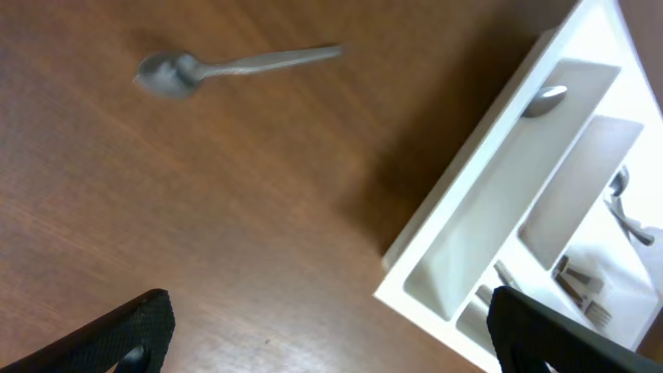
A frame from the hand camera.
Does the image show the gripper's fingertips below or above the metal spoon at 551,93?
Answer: below
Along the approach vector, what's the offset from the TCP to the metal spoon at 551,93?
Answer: 260 mm
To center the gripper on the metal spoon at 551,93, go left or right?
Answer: right
